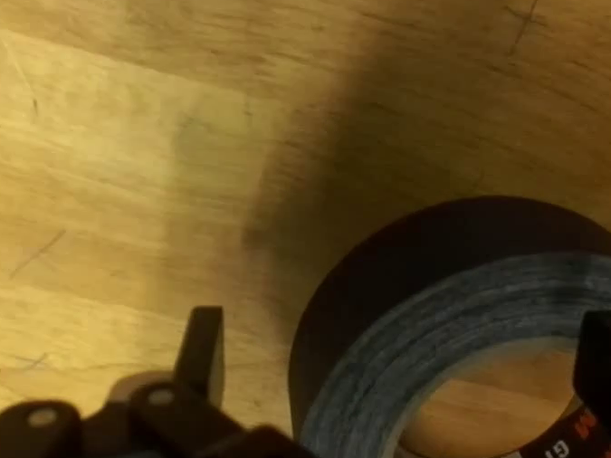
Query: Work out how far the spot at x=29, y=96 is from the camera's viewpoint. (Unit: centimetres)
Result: 19.0 centimetres, roughly.
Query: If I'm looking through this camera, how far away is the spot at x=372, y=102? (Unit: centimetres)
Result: About 19.7 centimetres.
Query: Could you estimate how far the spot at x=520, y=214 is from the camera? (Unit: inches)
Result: The depth is 7.7 inches.
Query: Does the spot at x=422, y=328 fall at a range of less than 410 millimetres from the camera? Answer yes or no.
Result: Yes
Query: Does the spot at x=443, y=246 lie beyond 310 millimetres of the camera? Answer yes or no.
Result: No
